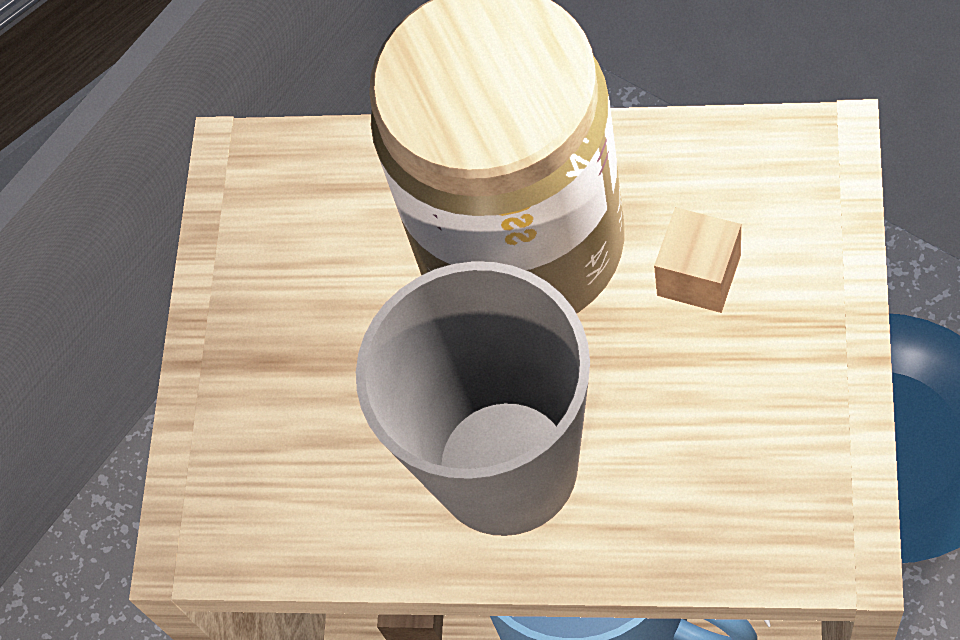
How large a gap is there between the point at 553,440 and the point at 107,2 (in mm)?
1982

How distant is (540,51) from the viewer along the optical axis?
53.9 cm

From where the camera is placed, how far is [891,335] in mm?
1334

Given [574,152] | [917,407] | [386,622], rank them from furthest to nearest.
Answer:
[917,407], [386,622], [574,152]

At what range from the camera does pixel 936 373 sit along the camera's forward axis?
1.323 m

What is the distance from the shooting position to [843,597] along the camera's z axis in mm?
568

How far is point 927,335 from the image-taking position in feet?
4.358

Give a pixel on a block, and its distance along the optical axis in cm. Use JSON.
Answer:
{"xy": [698, 259], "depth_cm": 59.9}

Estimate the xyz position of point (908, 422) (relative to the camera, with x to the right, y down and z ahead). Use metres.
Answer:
(0.321, 0.077, 1.314)

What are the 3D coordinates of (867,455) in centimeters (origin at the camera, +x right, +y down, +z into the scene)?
(12.9, 4.5, 58.6)

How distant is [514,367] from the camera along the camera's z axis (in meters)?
0.585

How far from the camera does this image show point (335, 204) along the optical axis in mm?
655

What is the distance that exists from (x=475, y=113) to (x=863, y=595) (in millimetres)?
200

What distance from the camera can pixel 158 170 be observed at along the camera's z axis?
1.244 metres

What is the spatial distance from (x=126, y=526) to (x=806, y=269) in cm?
86.2

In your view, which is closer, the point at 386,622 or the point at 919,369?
the point at 386,622

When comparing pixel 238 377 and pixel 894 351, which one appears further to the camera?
pixel 894 351

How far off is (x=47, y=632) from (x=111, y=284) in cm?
28.0
